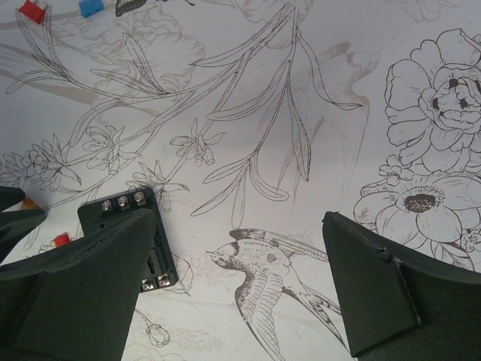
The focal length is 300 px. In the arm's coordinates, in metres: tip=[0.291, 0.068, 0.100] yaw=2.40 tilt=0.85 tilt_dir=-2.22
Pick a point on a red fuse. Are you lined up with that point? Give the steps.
Red fuse: at (34, 11)
Going straight down, the gripper lands at: (249, 200)
Gap right in the picture ≈ -0.183 m
Gap up in the picture ≈ 0.162 m
Picture right, in the arm's axes = (cos(yaw), sin(yaw)) = (cos(2.40), sin(2.40)) = (-0.737, 0.675)
Picture up, in the arm's axes = (-sin(yaw), cos(yaw)) = (-0.675, -0.737)
Move = gap right × picture right + gap up × picture up = -0.183 × (-0.737, 0.675) + 0.162 × (-0.675, -0.737) = (0.026, -0.243) m
Target = tip + move = (0.291, 0.068) + (0.026, -0.243) = (0.317, -0.175) m
Distance to move = √(0.026² + (-0.243)²) = 0.244 m
Lined up (within 0.02 m)? 0.244 ≥ 0.02, so no
